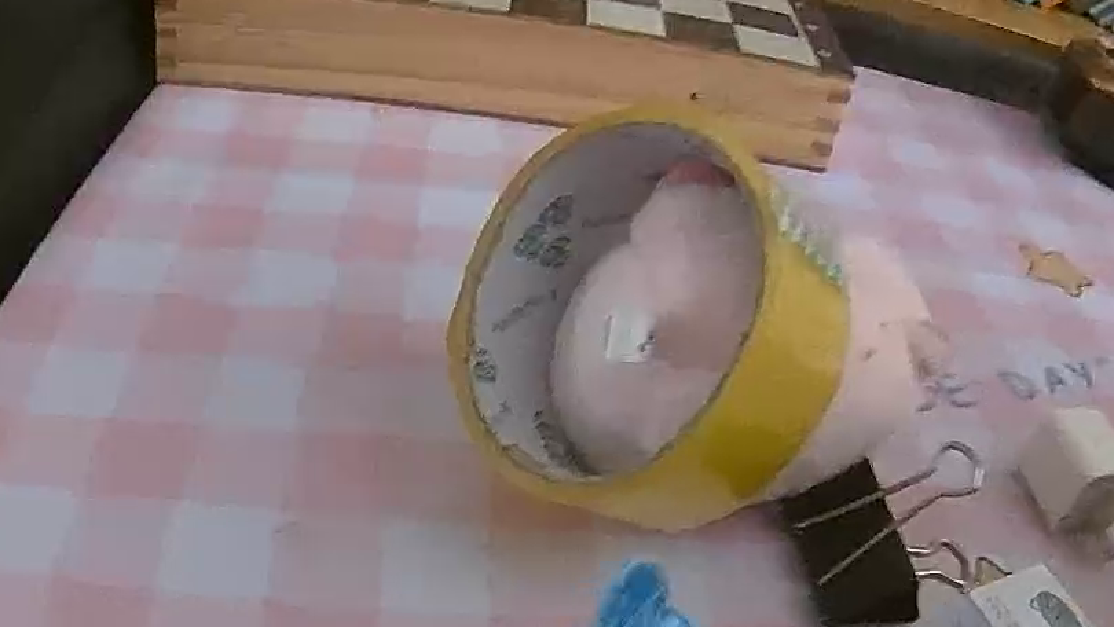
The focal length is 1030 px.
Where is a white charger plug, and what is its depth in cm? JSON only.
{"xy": [1078, 481], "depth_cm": 27.3}
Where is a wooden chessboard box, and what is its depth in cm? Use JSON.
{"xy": [516, 4], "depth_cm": 37.0}
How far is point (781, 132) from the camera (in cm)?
39.7
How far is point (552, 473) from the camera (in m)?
0.215
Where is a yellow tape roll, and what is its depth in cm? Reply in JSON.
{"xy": [651, 322], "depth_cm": 20.5}
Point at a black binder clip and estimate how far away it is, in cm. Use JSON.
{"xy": [852, 541], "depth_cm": 25.1}
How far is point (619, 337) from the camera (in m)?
0.207
